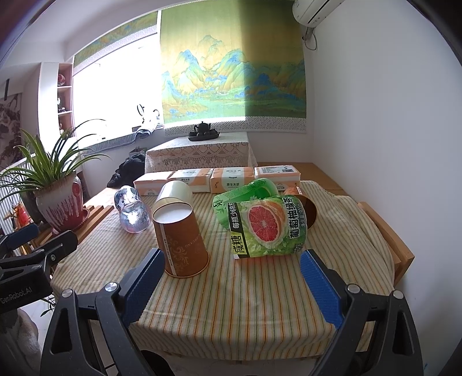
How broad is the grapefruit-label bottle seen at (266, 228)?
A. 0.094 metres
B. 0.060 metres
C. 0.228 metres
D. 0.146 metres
A.
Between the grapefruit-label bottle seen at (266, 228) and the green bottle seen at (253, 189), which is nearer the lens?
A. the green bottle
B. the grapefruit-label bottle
B.
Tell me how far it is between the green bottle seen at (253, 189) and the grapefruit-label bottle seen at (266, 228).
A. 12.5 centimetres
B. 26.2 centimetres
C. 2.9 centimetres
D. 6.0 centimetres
A.
